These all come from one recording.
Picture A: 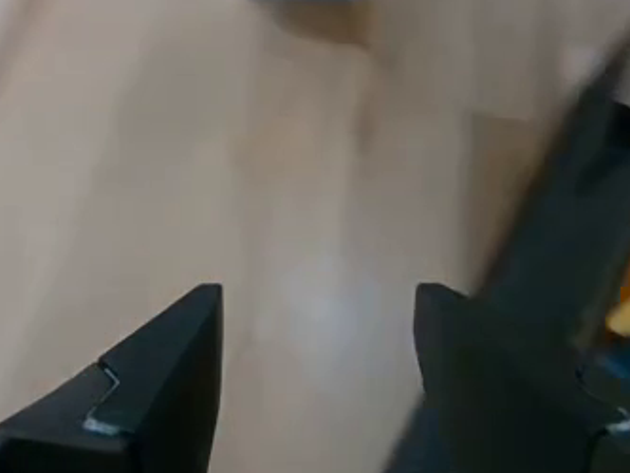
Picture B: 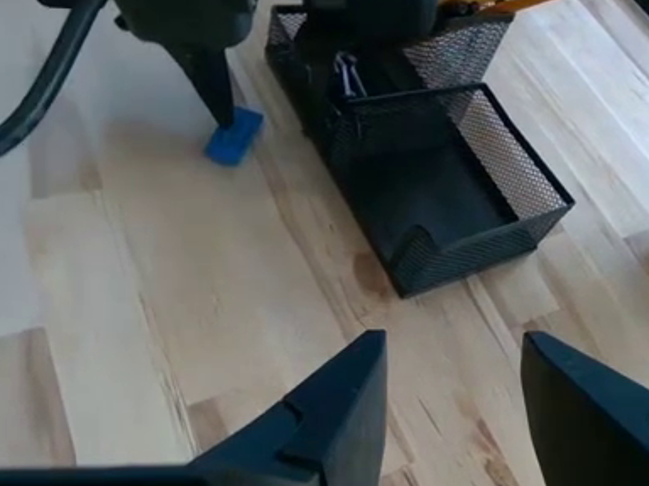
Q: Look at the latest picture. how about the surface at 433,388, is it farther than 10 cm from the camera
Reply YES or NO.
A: YES.
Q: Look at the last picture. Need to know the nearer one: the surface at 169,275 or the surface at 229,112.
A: The surface at 169,275.
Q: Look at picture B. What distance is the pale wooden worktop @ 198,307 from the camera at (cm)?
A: ~28.0 cm.
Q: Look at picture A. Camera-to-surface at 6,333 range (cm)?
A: ~17.9 cm.
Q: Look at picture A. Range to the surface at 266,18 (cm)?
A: ~24.4 cm.
